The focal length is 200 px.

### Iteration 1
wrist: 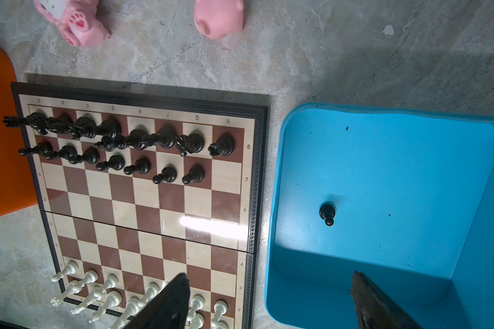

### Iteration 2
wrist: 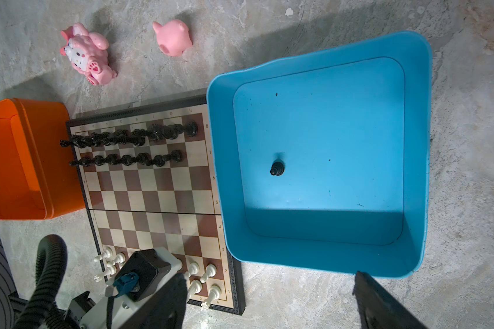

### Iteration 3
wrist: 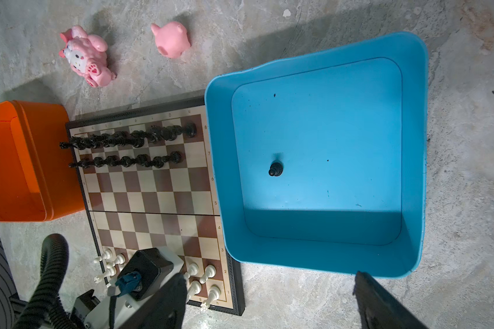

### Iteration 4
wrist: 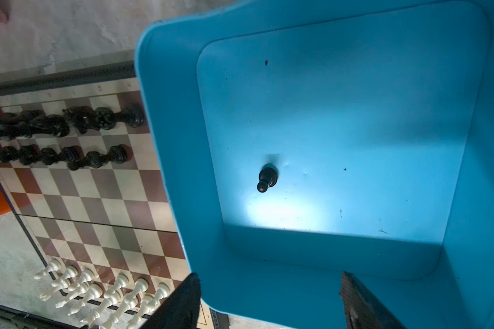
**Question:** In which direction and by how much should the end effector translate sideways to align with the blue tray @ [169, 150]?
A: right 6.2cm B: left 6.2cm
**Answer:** B: left 6.2cm

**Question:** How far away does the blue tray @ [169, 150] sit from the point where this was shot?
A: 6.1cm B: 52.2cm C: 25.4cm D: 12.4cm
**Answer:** D: 12.4cm

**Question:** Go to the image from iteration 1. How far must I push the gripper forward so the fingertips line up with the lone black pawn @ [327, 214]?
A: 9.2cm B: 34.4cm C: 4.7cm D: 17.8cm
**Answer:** A: 9.2cm

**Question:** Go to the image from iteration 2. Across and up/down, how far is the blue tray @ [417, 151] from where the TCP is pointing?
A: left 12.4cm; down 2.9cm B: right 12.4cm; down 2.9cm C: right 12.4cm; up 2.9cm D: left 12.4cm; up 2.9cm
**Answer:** C: right 12.4cm; up 2.9cm

